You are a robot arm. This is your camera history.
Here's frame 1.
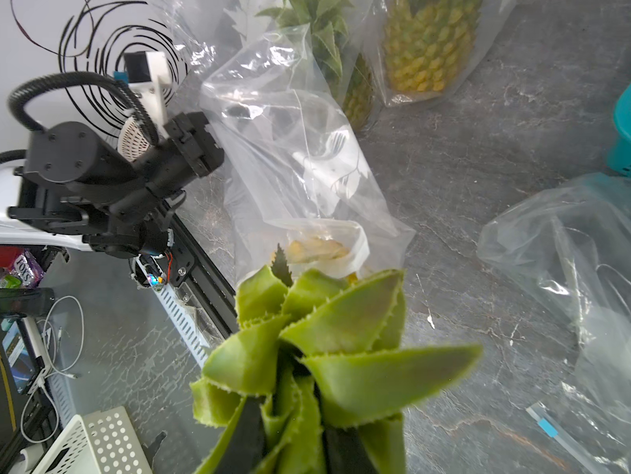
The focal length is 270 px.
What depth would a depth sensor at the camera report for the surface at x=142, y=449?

46.2 cm

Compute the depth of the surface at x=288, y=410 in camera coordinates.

6.8 cm

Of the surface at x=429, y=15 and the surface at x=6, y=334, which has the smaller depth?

the surface at x=429, y=15

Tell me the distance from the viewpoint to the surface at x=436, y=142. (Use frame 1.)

39.7 cm

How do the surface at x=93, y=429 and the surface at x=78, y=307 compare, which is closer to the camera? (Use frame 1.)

the surface at x=93, y=429

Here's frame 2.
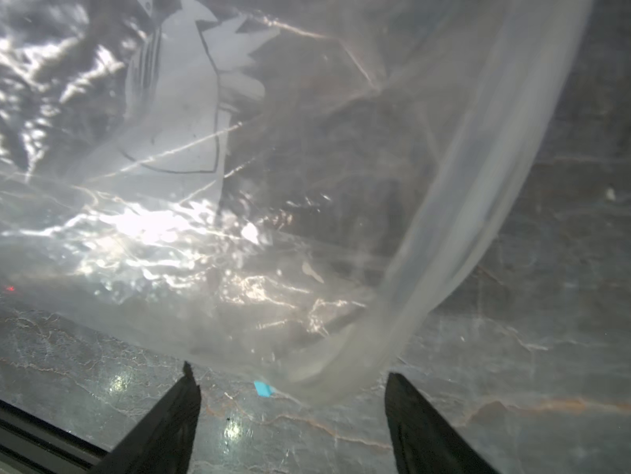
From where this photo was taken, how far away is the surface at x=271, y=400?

17.0 cm

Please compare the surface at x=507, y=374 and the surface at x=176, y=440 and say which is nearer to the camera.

the surface at x=176, y=440

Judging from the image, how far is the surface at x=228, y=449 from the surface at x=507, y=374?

18.1 cm

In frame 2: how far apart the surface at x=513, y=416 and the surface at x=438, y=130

14.1 cm

